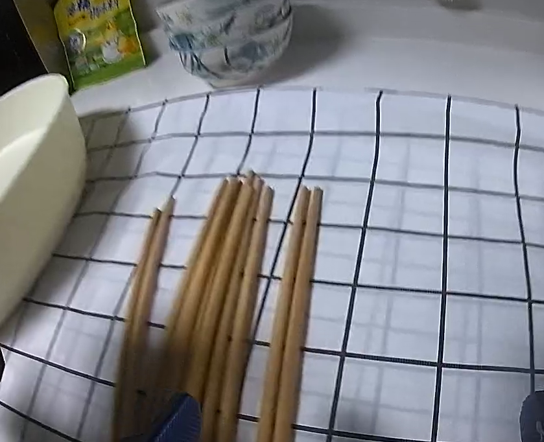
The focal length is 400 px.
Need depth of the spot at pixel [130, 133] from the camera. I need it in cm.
34.4 centimetres
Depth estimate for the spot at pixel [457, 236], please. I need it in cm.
20.8 centimetres
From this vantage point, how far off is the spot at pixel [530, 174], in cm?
22.0 centimetres
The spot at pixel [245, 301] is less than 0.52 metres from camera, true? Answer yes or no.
yes
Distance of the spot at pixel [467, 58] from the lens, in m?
0.341 metres
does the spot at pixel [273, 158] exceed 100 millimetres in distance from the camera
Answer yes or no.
yes
